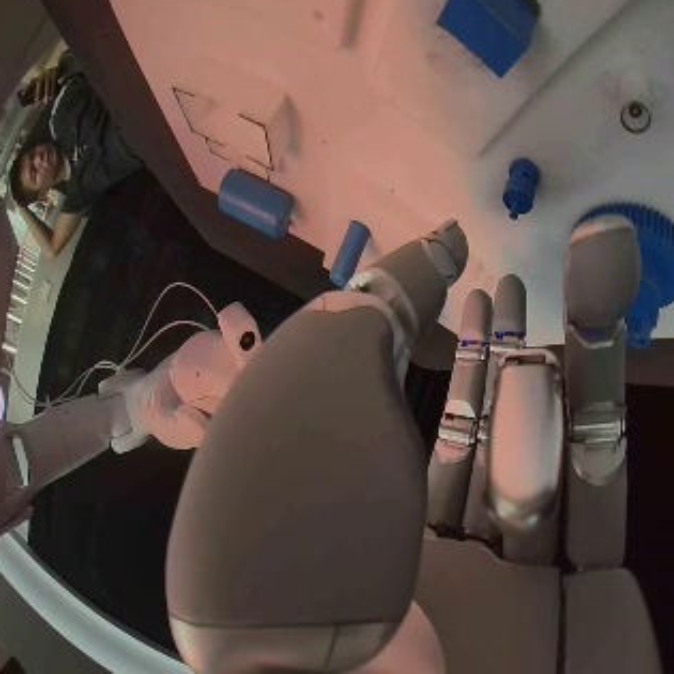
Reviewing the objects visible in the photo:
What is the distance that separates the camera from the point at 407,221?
0.595ft

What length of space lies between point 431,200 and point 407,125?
4.6cm

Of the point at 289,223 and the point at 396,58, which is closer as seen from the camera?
the point at 396,58

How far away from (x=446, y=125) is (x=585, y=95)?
0.179 ft

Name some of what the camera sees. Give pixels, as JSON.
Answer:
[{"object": "blue gear", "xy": [662, 253]}]

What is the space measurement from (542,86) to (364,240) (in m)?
0.140

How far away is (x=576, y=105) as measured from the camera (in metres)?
0.062

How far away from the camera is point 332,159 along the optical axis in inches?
6.71

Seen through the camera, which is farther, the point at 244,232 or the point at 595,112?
the point at 244,232

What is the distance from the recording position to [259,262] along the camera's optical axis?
575mm

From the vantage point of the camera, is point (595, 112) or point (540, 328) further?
point (540, 328)

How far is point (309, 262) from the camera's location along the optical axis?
1.372 feet

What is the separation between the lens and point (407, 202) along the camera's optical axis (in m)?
0.167

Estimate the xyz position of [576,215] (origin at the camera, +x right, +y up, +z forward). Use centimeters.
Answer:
(10.5, 4.8, 9.6)

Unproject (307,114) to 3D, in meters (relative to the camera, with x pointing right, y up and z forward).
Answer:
(-0.021, 0.098, 0.146)

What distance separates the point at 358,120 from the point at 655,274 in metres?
0.149

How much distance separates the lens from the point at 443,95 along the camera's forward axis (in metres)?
0.089

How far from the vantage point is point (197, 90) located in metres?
0.139
